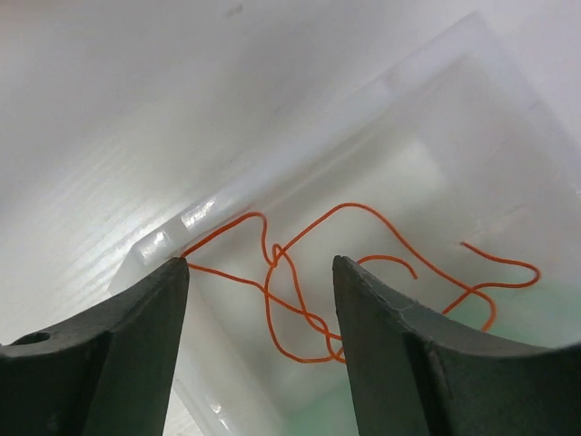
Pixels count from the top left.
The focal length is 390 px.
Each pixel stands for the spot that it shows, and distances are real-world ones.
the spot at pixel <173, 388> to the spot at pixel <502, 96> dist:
23 cm
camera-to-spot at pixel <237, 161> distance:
21 cm
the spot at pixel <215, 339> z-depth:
21 cm
